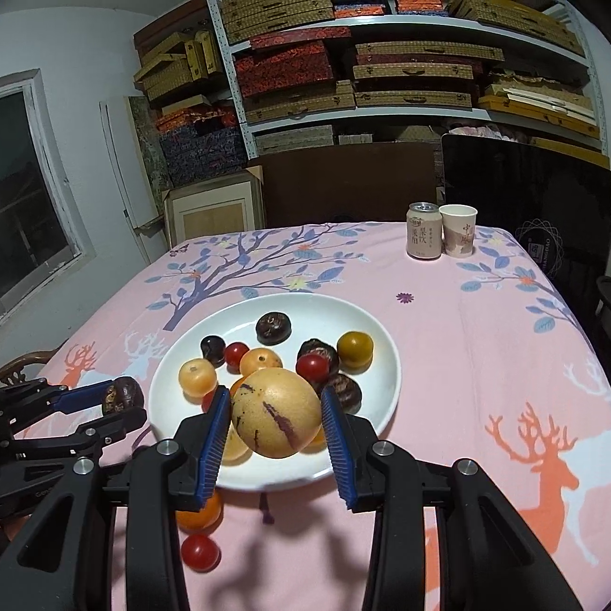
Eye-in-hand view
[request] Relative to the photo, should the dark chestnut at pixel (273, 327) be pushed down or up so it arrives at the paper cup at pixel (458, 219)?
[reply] up
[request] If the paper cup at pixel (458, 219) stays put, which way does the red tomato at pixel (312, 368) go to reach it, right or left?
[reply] right
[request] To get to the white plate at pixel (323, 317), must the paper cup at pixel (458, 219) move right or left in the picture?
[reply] left
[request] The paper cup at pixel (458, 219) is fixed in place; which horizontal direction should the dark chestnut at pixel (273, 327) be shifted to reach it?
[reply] right
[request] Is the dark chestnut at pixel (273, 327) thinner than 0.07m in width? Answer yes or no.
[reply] yes
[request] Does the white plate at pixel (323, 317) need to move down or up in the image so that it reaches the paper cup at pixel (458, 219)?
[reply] up
